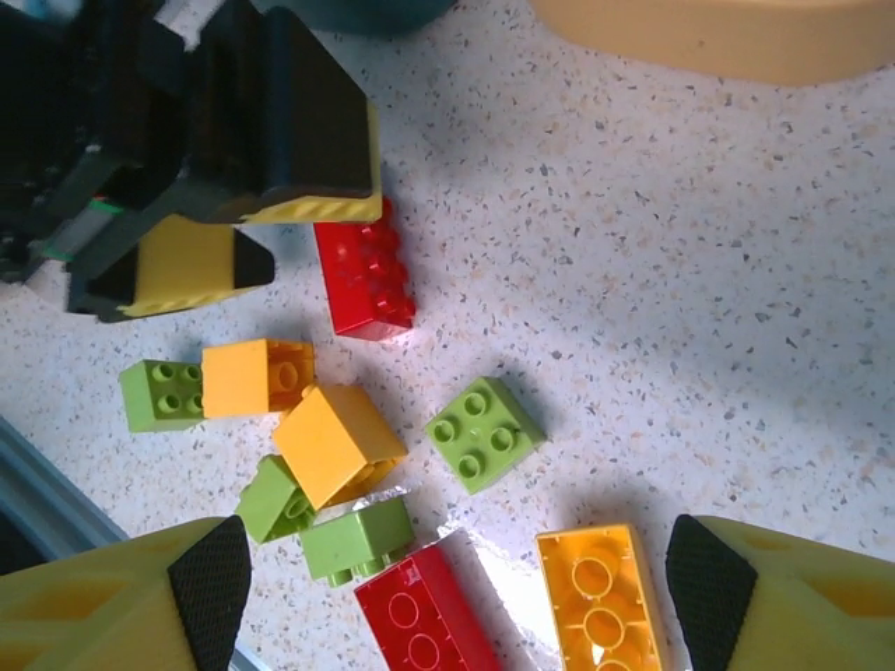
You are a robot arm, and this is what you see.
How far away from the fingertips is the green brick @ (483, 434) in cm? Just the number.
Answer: 10.7
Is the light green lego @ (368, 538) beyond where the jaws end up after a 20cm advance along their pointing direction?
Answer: no
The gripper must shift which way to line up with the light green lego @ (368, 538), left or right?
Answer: left
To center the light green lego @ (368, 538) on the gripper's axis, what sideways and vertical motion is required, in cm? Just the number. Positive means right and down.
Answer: [-3.2, 8.3]
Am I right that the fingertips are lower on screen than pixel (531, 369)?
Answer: yes
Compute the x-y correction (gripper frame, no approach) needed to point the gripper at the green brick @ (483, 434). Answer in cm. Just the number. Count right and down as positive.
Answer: [1.0, 4.6]
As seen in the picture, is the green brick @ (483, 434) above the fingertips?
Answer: yes
